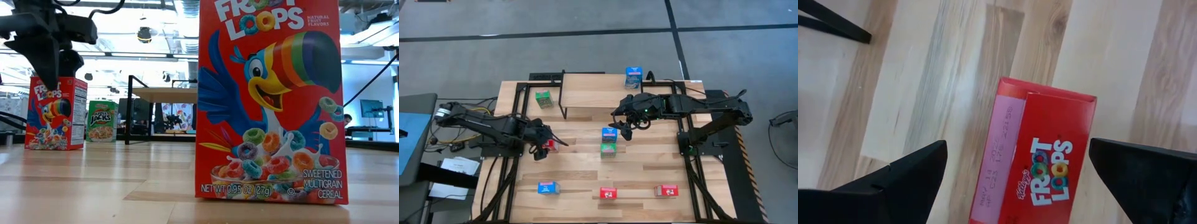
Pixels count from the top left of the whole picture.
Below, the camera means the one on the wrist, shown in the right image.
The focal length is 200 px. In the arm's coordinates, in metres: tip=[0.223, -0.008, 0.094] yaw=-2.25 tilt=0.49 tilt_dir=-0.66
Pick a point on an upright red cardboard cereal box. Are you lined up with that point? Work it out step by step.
Upright red cardboard cereal box: at (1038, 158)
Spot straight below the gripper: (1017, 149)
Gap right in the image ≈ 0.011 m
Gap up in the image ≈ -0.005 m
Image right, in the arm's axes = (cos(yaw), sin(yaw)) = (cos(-2.25), sin(-2.25)) = (-0.628, -0.778)
Image up, in the arm's axes = (-sin(yaw), cos(yaw)) = (0.778, -0.628)
Move = gap right · image right + gap up · image up = 0.011 · (-0.628, -0.778) + (-0.005) · (0.778, -0.628) = (-0.011, -0.005) m
New position = tip + move = (0.223, -0.008) + (-0.011, -0.005) = (0.212, -0.013) m
Length of the move = √((-0.011)² + (-0.005)²) = 0.012 m
Lined up (within 0.02 m)? 0.012 < 0.02, so yes
